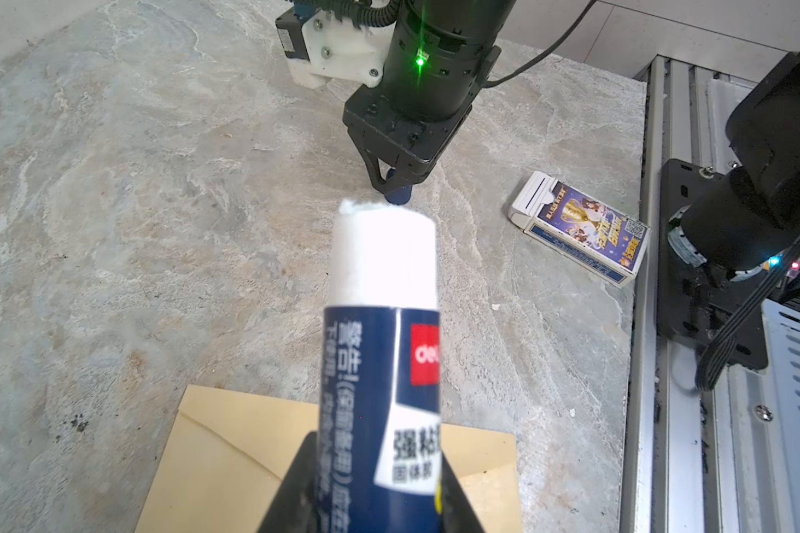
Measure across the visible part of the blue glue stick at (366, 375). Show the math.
Real size ≈ 2.3 cm
Edges: (322, 375), (439, 377)
Size in pixels = sqrt((439 - 322)^2 + (377 - 375)^2) = 117 px
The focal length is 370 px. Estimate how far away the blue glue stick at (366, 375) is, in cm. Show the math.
Distance = focal length * real size / size in pixels = 370 * 2.3 / 117 = 7.3 cm
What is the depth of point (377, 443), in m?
0.065
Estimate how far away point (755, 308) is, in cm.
26.7
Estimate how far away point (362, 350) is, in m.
0.069
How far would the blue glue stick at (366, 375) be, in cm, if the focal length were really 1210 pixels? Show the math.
Distance = focal length * real size / size in pixels = 1210 * 2.3 / 117 = 23.8 cm
